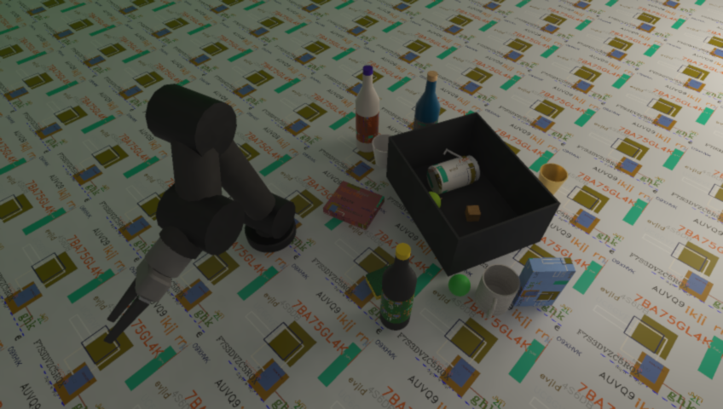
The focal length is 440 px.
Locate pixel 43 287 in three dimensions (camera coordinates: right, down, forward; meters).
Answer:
(-0.840, 0.220, 1.165)

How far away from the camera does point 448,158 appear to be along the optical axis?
1467 mm

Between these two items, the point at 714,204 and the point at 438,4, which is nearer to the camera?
the point at 714,204

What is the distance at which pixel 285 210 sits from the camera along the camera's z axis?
3.845ft

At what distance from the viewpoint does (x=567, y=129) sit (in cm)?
156.4

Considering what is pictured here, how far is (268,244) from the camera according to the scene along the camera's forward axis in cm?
121.0

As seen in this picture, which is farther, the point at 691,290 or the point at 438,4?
the point at 438,4

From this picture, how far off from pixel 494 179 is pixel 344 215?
48.5 cm

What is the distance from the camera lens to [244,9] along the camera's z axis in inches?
83.92

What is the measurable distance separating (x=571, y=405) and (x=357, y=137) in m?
0.955

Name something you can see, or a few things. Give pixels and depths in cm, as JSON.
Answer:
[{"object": "cube", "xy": [472, 213], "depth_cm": 127.5}, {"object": "box", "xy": [543, 280], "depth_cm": 102.9}, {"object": "jar", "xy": [453, 174], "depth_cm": 131.1}, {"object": "cup", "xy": [552, 175], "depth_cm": 136.7}]

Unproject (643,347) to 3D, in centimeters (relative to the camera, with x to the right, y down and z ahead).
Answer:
(67.7, 34.3, 105.8)

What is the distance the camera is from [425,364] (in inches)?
40.68

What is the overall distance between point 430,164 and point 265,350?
772mm

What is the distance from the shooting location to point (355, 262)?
1.214m

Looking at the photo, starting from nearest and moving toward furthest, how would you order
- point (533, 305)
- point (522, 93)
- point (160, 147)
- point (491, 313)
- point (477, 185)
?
point (491, 313) < point (533, 305) < point (477, 185) < point (160, 147) < point (522, 93)

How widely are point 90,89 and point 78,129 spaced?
0.778ft

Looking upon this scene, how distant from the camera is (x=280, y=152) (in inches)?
58.84
